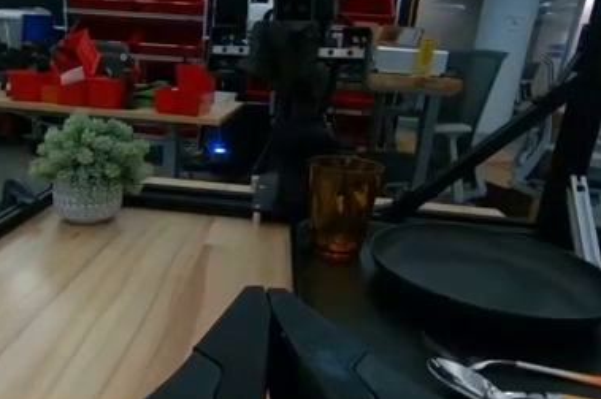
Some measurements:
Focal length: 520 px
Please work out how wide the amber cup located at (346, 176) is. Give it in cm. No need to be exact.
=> 7 centimeters
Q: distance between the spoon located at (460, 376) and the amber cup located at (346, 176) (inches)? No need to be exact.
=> 11 inches
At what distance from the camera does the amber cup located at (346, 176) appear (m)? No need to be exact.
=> 0.61 meters
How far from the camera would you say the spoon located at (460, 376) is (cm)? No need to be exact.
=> 42 centimeters
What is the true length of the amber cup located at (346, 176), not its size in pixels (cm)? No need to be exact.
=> 13 centimeters
